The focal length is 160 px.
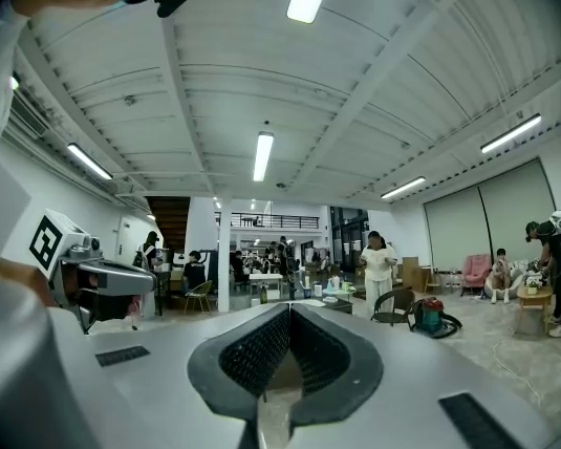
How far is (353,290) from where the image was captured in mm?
2045

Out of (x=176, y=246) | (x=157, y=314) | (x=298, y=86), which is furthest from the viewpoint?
(x=176, y=246)

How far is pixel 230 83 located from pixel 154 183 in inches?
129.77

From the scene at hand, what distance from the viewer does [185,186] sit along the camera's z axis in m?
3.488

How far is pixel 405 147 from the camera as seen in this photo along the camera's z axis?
206.5cm

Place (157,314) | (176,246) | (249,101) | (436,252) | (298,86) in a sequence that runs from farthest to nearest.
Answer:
(176,246), (436,252), (157,314), (249,101), (298,86)

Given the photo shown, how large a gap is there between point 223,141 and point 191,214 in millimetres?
2160

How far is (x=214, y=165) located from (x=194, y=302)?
2.849 metres

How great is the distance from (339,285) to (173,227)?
4.781 metres

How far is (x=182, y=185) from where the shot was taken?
11.357 ft

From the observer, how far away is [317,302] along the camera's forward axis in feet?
4.281

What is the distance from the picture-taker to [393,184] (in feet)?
10.955

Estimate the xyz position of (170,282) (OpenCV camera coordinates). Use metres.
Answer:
(-2.458, 1.278, 3.051)

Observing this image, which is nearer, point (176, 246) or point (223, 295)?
point (223, 295)

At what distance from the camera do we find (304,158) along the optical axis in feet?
8.876

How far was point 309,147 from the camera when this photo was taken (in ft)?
7.829

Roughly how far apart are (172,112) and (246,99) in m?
0.987

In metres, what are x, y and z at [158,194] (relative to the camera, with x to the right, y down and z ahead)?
(-3.020, -0.743, 3.414)

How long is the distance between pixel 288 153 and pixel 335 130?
950 mm

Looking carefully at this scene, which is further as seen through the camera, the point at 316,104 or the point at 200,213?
the point at 200,213

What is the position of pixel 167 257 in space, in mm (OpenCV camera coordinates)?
(-3251, 931, 4010)

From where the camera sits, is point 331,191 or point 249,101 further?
point 331,191

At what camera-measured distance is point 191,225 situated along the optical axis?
358.1 cm
